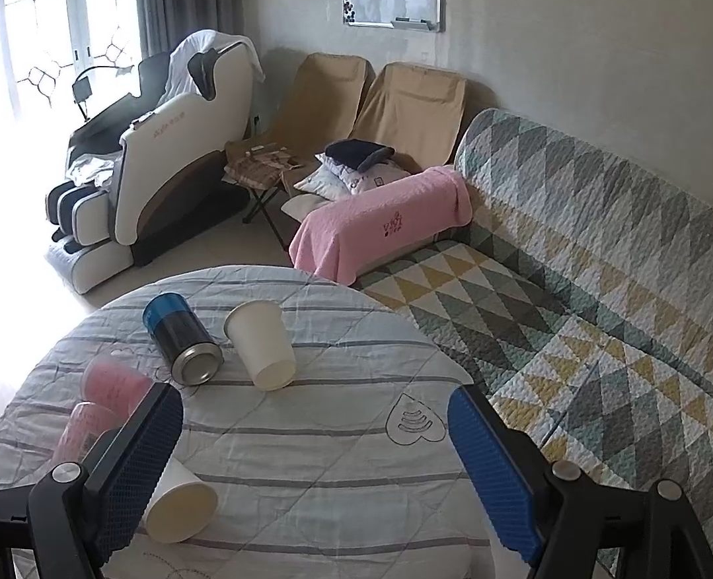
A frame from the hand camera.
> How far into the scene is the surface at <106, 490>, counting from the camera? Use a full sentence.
The z-distance from the camera to the surface at <106, 490> is 0.2ft.
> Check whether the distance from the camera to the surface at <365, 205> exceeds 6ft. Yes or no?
No.
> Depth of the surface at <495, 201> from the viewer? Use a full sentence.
Seen from the camera, the surface at <495, 201> lies at a depth of 4.2ft.
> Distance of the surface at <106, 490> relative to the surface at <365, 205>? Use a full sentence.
The distance separating the surface at <365, 205> and the surface at <106, 490> is roughly 3.6ft.
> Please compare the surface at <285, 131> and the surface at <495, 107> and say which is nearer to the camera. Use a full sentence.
Of the surface at <285, 131> and the surface at <495, 107>, the camera is closer to the surface at <495, 107>.
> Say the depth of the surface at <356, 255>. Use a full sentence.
The surface at <356, 255> has a depth from the camera of 3.6ft.
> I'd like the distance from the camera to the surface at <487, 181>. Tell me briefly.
The surface at <487, 181> sits 4.2ft from the camera.
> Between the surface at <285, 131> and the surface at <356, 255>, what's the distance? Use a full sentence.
Measured in 3D, the distance from the surface at <285, 131> to the surface at <356, 255> is 4.3ft.
